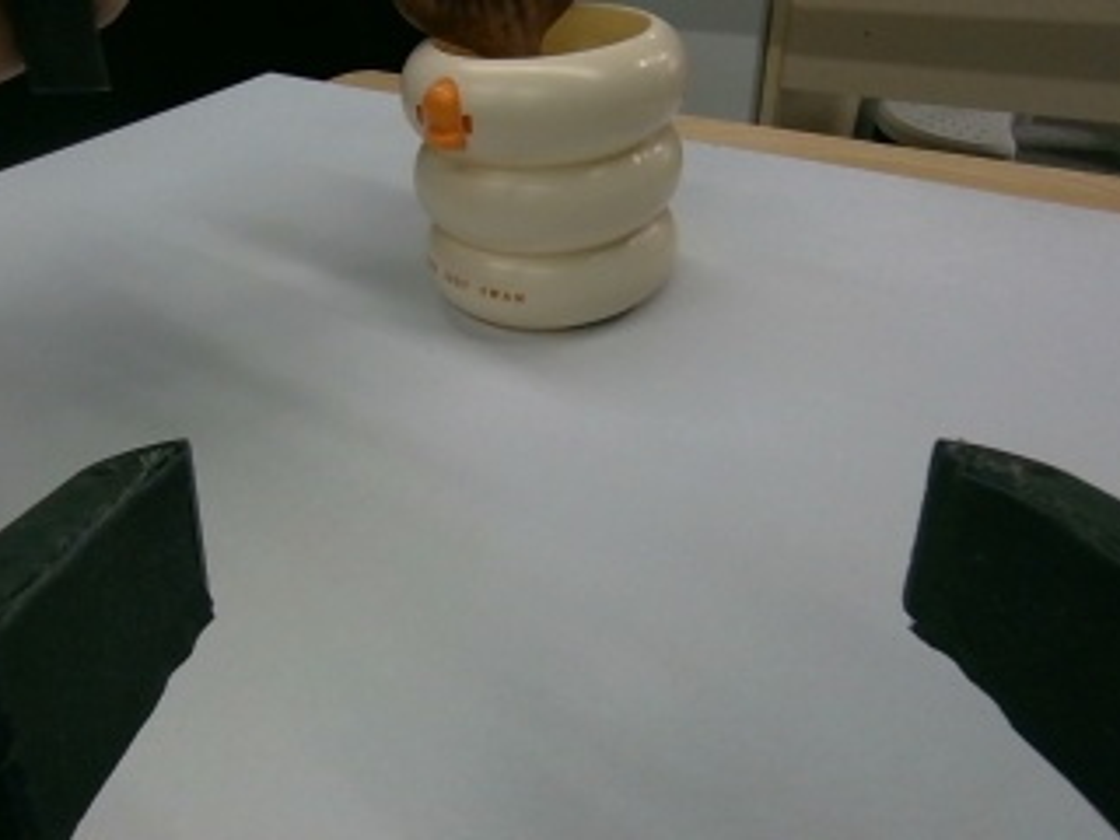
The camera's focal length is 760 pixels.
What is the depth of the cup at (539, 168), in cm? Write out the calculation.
Actual span ≈ 9.8 cm
Edge pixels: (414, 168), (680, 168)
Apparent span = 680 - 414 = 266 px
Depth = focal length × actual span / apparent span = 760 × 9.8 / 266 = 28.0 cm
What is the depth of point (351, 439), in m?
0.259
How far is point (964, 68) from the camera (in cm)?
120.4
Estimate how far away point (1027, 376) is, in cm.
25.2
